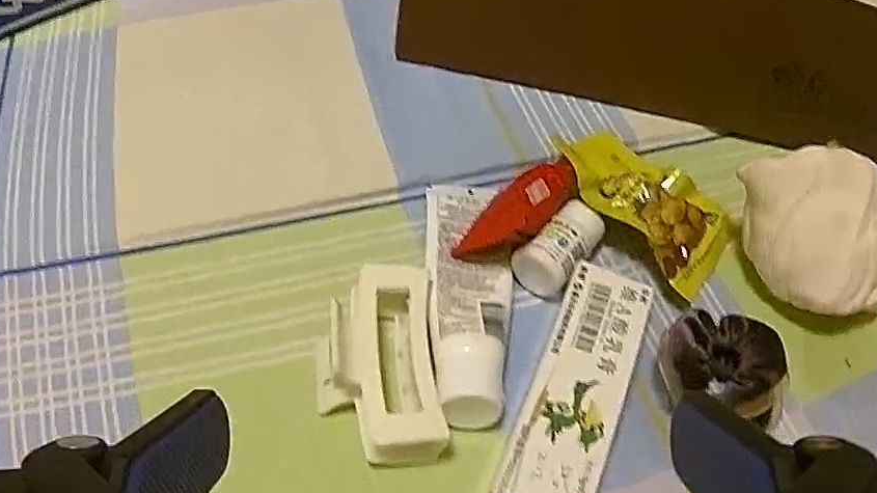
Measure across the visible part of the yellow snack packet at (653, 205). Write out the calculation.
True size: about 10.5 cm
Edges: (586, 137), (716, 269)
Apparent size = sqrt((716 - 586)^2 + (269 - 137)^2) = 185 px
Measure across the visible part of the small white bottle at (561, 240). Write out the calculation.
True size: about 5.0 cm
Edges: (526, 288), (586, 208)
Apparent size = sqrt((586 - 526)^2 + (288 - 208)^2) = 100 px
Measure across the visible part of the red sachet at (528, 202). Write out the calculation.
True size: about 6.9 cm
Edges: (469, 258), (570, 163)
Apparent size = sqrt((570 - 469)^2 + (258 - 163)^2) = 139 px
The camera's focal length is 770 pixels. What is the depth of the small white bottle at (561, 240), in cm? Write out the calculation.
Distance = focal length * true size / apparent size = 770 * 5.0 / 100 = 38.5 cm
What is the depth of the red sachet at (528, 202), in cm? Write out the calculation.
Distance = focal length * true size / apparent size = 770 * 6.9 / 139 = 38.2 cm
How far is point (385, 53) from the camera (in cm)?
46.3
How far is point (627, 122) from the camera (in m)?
0.46
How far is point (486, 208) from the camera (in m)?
0.36
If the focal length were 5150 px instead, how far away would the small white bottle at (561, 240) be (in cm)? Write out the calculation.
Distance = focal length * true size / apparent size = 5150 * 5.0 / 100 = 257.5 cm
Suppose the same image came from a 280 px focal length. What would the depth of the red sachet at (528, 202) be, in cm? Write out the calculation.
Distance = focal length * true size / apparent size = 280 * 6.9 / 139 = 13.9 cm
